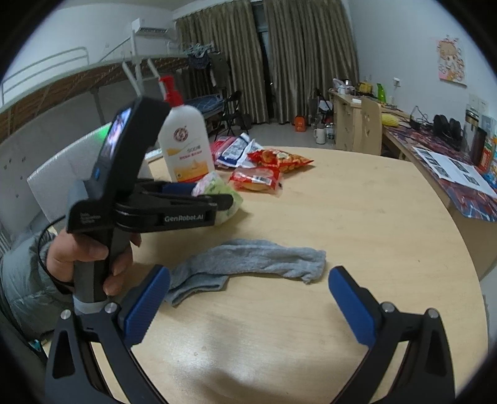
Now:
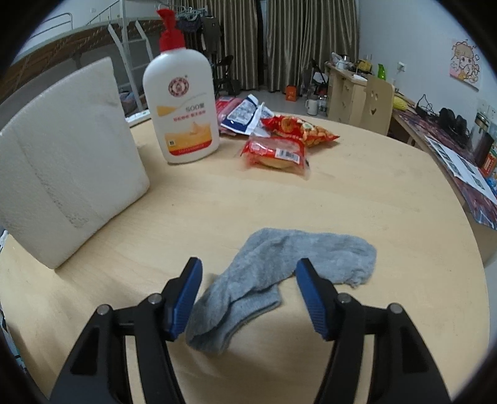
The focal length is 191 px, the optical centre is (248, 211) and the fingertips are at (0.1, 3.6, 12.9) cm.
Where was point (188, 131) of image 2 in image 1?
[190, 167]
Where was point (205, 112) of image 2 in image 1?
[201, 152]
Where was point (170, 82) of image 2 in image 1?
[174, 131]
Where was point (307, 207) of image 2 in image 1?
[273, 217]
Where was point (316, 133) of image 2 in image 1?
[291, 160]
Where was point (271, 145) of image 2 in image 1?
[250, 174]
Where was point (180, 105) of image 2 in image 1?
[183, 147]
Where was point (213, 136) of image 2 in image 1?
[209, 170]
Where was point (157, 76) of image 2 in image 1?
[165, 128]
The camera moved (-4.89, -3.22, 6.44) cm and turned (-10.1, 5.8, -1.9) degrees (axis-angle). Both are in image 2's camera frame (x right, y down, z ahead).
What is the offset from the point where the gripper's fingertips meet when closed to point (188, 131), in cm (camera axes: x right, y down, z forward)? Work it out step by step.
Same point in image 1: (190, 167)
Lens distortion: too large to triangulate
Depth ≈ 20.3 cm
Right of the camera ≈ -7.1 cm
Down from the camera ≈ -9.4 cm
Offset = (right, down, depth) − fingertips = (-7.1, -9.4, 20.3) − (0.1, 3.6, 12.9) = (-7.2, -13.0, 7.4) cm
Between the fingers? no
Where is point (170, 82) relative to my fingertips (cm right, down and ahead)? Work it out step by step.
Same point in image 1: (174, 131)
Lens distortion: too large to triangulate
Depth ≈ 15.2 cm
Right of the camera ≈ -8.1 cm
Down from the camera ≈ -13.4 cm
Offset = (right, down, depth) − fingertips = (-8.1, -13.4, 15.2) − (0.1, 3.6, 12.9) = (-8.2, -17.0, 2.3) cm
Between the fingers? no
